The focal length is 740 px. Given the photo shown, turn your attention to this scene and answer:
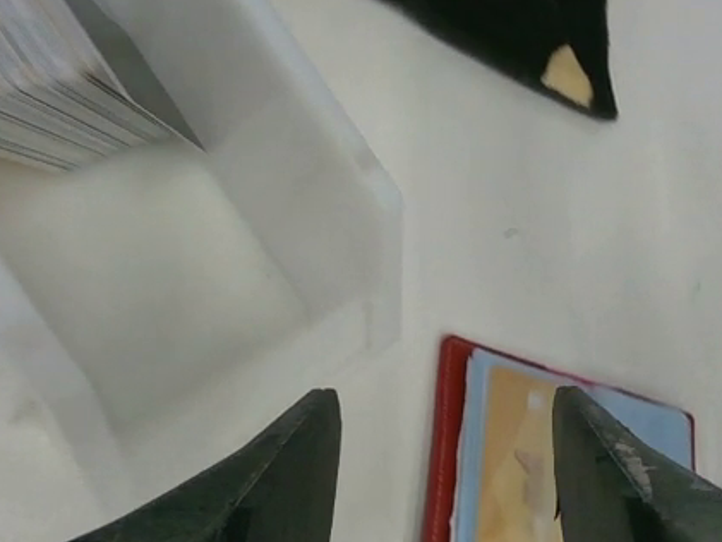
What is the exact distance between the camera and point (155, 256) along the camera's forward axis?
27.7 centimetres

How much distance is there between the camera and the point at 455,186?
13.90 inches

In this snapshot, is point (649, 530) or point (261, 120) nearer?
point (649, 530)

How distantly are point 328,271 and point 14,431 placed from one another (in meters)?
0.111

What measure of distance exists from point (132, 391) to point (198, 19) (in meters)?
0.123

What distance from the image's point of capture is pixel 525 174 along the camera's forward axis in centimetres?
37.8

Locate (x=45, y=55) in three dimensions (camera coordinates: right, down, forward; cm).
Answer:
(-8.2, -5.6, 20.9)

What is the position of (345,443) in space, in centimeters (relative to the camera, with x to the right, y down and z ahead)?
(-0.5, 6.6, 28.5)

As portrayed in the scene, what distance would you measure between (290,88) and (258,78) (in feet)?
0.047

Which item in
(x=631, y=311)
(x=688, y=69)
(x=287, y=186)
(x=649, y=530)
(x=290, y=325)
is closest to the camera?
(x=649, y=530)

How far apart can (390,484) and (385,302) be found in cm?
7.6

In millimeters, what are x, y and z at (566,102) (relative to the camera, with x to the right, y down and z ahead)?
(116, -95, 411)

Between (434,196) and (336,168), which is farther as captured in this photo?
(434,196)

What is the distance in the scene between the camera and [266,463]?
4.01 inches

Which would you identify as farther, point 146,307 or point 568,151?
point 568,151

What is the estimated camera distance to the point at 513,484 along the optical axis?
0.986ft

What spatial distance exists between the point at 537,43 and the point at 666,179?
0.116 metres

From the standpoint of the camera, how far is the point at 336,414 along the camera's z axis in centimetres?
13.9

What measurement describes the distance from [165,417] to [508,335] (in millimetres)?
157

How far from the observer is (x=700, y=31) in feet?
1.654

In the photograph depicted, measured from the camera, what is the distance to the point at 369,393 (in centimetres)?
29.6

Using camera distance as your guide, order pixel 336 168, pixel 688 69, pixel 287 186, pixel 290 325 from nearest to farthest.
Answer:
pixel 336 168 → pixel 287 186 → pixel 290 325 → pixel 688 69

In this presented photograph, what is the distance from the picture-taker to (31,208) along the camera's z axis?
0.264 m
